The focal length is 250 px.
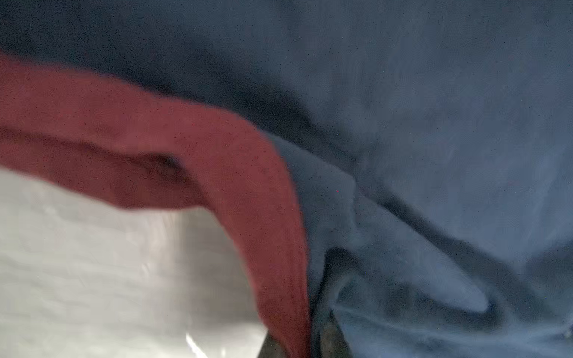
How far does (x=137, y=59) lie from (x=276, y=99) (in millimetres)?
40

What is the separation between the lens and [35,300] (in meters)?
0.083

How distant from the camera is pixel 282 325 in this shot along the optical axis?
78mm

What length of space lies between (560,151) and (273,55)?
0.363 feet

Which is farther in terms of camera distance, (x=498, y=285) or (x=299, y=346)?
(x=498, y=285)

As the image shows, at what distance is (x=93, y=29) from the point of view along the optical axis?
69 millimetres

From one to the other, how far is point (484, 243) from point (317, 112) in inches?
3.33

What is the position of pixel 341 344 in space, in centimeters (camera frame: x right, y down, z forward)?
(1.6, 4.5, 7.2)

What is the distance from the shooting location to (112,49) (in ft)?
0.231

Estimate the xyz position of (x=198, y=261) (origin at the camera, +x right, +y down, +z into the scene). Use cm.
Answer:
(-3.0, 2.7, 8.8)

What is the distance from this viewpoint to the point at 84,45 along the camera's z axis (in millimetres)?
70

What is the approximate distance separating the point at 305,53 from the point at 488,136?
0.070 meters

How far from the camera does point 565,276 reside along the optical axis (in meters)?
0.105

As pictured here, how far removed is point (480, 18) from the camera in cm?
7.6

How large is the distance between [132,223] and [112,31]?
0.051 m

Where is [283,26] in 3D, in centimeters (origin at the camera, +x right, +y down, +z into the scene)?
(-0.1, -4.1, 7.1)

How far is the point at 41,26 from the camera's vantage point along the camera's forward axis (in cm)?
6.7

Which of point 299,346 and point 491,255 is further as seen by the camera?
point 491,255

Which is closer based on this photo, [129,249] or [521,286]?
[129,249]

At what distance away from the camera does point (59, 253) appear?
0.264ft

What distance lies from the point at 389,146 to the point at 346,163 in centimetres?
1.5
